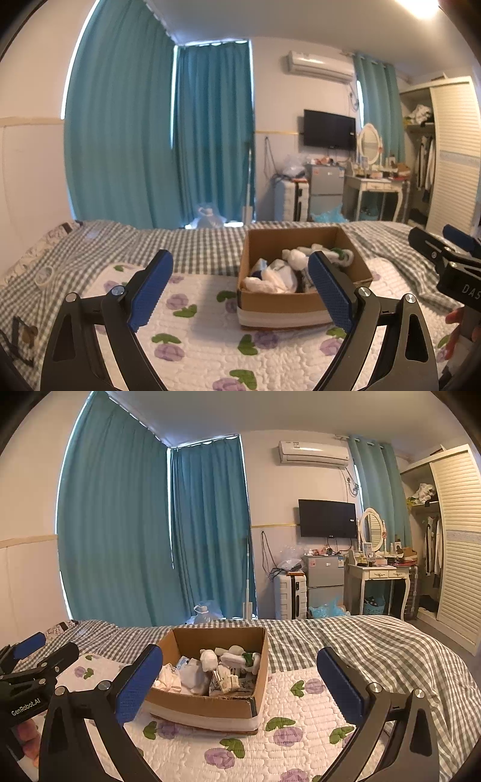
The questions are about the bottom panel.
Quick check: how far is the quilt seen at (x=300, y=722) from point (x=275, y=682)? 11.5 centimetres
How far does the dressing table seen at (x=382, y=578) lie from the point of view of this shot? 148.6 centimetres
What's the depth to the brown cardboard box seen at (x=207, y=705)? 21.2 centimetres
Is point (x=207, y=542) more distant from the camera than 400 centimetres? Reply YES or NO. NO
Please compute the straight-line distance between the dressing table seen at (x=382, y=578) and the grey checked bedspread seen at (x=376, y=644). 160.1 centimetres
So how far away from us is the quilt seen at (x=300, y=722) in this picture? 24.8 centimetres
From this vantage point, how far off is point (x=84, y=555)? 81.4 centimetres
